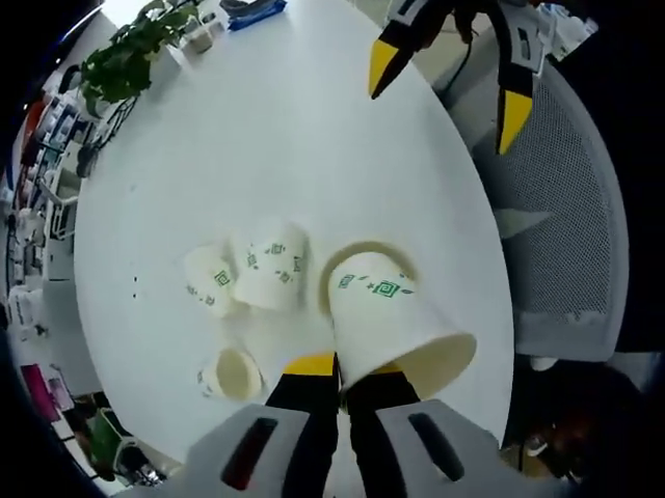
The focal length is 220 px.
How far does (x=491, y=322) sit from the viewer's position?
8.76 inches

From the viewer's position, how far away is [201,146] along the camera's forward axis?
286 millimetres

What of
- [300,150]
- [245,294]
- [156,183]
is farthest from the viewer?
[156,183]

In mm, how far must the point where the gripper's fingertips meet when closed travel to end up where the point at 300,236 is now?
122

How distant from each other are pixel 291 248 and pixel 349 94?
0.240m

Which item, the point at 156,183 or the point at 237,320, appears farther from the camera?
the point at 156,183

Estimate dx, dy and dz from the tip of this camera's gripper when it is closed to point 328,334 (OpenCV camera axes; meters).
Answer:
(-0.008, 0.051, 0.118)

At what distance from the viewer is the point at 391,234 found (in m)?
0.245

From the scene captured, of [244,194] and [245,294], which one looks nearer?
[245,294]

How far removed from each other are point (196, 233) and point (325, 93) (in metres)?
0.280

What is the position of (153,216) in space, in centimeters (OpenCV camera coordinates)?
(-33.0, -5.6, 28.7)

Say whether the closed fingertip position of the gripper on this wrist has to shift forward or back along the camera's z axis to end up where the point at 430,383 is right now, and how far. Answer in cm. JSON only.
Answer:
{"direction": "back", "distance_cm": 3.1}

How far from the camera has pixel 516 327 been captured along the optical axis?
0.226m

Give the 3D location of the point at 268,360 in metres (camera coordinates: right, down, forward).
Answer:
(-0.089, 0.145, 0.247)

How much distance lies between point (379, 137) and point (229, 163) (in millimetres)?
214

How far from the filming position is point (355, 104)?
10.37 inches

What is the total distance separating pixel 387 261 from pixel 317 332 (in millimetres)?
155

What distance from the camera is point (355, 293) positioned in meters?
0.112

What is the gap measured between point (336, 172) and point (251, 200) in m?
0.114

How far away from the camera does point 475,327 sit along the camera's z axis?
0.225m

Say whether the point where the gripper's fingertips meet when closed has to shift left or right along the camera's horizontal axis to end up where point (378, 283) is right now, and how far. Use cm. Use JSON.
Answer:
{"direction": "right", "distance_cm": 2.3}

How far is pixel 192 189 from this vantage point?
28.0 centimetres

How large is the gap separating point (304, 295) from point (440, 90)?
0.364 m

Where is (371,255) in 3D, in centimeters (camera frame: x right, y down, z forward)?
(2.1, 0.5, 13.7)

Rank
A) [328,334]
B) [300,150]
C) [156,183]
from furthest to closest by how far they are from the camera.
[156,183] > [300,150] > [328,334]

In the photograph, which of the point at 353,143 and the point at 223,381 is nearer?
the point at 223,381

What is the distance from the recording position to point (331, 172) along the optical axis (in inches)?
10.15
